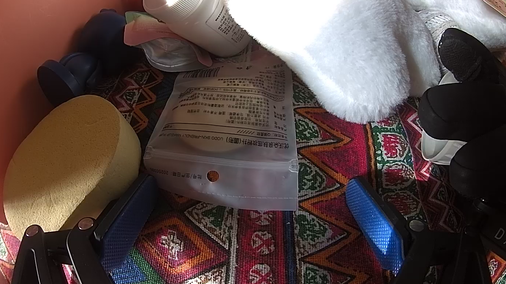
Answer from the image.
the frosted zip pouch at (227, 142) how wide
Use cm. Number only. 7.7
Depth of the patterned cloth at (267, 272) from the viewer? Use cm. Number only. 7.8
